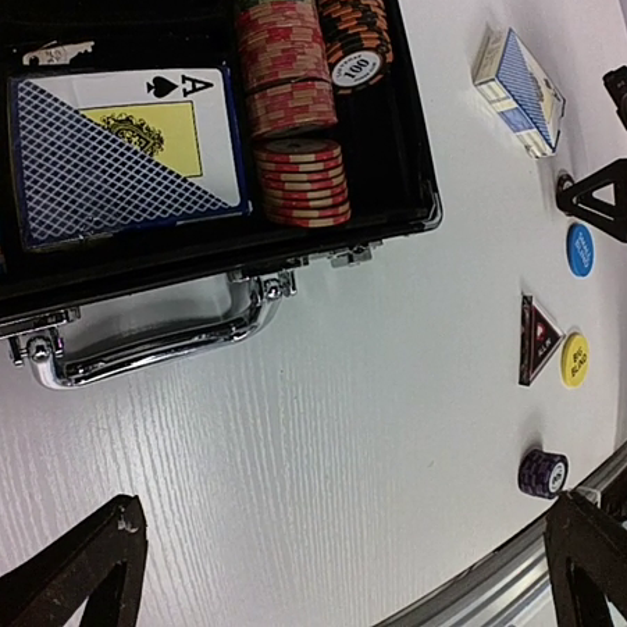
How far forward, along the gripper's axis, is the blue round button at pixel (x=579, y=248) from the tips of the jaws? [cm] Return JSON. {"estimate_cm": 32.3}
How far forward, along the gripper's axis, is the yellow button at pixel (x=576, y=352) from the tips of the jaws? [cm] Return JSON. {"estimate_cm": 27.7}
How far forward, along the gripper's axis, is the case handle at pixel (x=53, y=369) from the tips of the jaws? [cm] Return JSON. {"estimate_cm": 5.9}
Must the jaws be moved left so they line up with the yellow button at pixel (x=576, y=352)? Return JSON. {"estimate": false}
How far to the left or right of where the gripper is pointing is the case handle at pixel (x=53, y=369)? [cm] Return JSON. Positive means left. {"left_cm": 10.7}
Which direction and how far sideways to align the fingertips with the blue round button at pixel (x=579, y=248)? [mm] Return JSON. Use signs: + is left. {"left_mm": -216}
